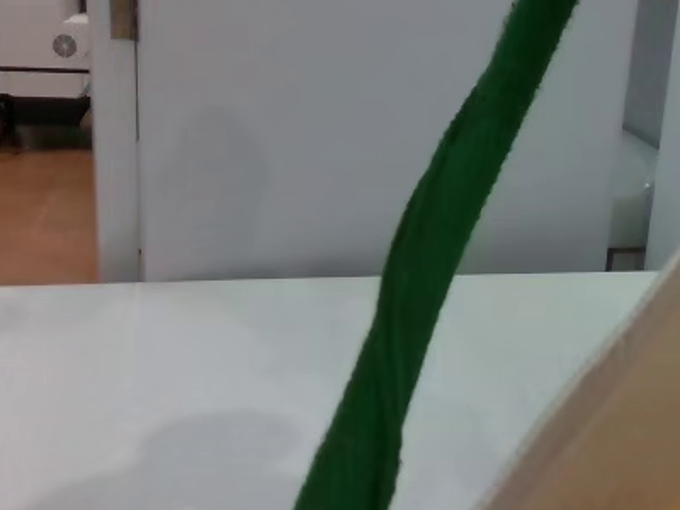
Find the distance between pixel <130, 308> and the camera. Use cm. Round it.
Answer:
around 81 cm
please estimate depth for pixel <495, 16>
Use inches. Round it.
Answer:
around 35 in
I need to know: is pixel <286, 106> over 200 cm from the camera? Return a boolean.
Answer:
false
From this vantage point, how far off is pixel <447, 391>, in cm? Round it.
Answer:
around 67 cm
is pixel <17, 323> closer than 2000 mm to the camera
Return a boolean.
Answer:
true
